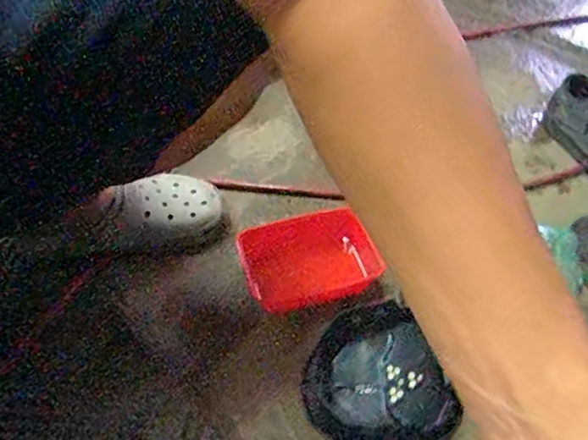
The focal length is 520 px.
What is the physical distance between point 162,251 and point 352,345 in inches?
10.31

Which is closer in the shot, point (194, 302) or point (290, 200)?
point (194, 302)

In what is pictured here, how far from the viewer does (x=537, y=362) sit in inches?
8.36

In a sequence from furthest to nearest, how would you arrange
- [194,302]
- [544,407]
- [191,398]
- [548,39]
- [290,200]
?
[548,39], [290,200], [194,302], [191,398], [544,407]

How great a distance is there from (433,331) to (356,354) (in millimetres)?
384

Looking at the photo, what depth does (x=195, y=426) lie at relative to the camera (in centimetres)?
56.4

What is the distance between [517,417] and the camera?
0.216 meters

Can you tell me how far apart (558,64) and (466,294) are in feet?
3.220

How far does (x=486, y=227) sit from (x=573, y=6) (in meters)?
1.209

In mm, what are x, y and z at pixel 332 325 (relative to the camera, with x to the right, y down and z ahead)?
(47, 129, 641)

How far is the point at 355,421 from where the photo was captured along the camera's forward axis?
57.3 centimetres

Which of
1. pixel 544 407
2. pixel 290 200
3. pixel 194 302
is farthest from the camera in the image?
pixel 290 200

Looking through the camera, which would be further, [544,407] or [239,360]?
[239,360]

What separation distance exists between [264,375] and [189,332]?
10.3cm

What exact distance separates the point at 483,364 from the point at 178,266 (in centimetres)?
48.9

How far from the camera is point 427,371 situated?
578 mm

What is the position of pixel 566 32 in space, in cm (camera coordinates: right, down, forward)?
(61.0, -42.0, 117.5)

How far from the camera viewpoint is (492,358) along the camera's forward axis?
0.729ft

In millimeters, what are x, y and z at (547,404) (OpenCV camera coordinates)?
(101, 73, 208)

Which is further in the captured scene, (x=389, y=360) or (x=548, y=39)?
(x=548, y=39)

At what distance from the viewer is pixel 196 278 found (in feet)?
2.154

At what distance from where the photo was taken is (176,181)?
73.6 centimetres

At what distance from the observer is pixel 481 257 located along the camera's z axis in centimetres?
22.8
